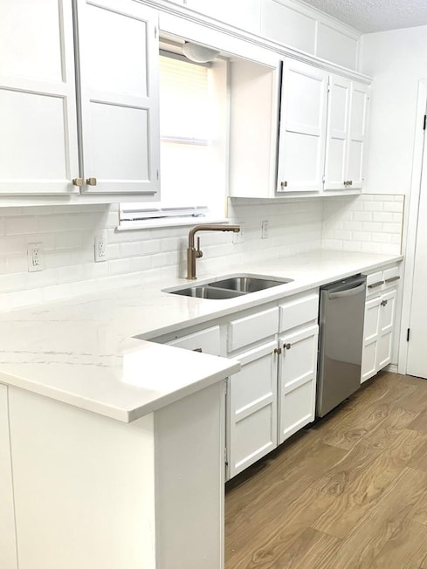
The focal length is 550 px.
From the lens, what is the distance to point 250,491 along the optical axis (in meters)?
2.70

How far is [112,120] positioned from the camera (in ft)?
7.42

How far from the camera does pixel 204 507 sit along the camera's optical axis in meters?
1.69

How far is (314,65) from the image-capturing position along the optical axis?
141 inches

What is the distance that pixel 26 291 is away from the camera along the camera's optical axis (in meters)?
2.39

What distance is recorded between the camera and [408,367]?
172 inches

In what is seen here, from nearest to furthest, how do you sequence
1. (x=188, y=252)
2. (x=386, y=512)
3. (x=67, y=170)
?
(x=67, y=170) → (x=386, y=512) → (x=188, y=252)

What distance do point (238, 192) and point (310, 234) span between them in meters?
1.21

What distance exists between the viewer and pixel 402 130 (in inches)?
165

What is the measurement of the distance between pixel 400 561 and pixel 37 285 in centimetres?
190

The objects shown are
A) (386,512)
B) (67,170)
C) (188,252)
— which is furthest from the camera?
(188,252)

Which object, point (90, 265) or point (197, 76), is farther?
point (197, 76)

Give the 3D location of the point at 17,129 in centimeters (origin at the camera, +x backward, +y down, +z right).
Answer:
(-195, -54, -68)

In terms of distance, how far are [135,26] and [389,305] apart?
2.80 meters

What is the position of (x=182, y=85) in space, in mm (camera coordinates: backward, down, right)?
(-3287, -1169, -179)

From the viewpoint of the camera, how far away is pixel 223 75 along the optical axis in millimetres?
3394

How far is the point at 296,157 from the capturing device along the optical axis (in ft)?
11.4

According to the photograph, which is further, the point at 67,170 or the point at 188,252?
the point at 188,252

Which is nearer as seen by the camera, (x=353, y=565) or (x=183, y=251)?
(x=353, y=565)

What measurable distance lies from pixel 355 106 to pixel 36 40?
2722 mm

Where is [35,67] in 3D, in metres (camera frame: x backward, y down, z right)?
(-1.98, -0.76, -0.63)

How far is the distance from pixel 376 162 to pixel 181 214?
73.6 inches

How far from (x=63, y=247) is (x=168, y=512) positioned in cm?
140
